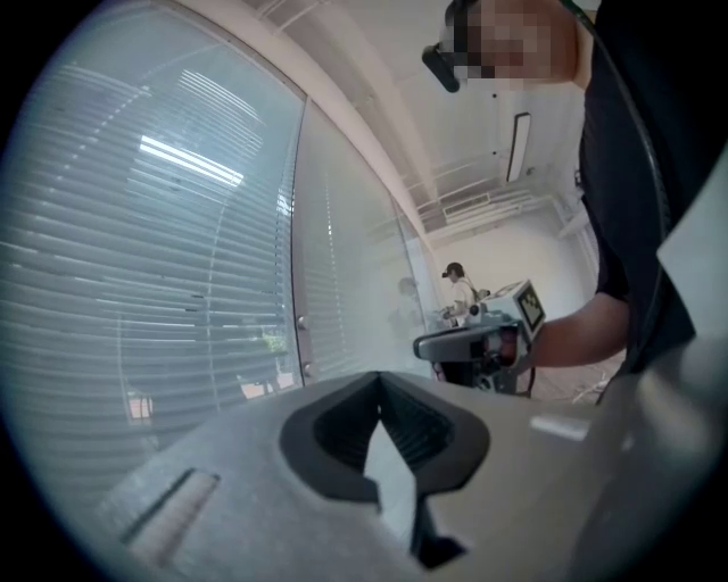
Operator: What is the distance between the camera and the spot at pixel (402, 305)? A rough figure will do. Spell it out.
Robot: Ninety centimetres
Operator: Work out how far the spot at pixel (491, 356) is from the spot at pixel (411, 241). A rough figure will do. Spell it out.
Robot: One hundred fifty-eight centimetres
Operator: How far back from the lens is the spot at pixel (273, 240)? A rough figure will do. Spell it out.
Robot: Thirty-three centimetres
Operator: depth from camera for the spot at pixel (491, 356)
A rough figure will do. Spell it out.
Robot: Seventeen centimetres
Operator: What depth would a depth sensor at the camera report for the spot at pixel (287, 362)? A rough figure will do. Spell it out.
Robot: Twenty-nine centimetres
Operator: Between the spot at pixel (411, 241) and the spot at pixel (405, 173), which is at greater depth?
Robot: The spot at pixel (405, 173)
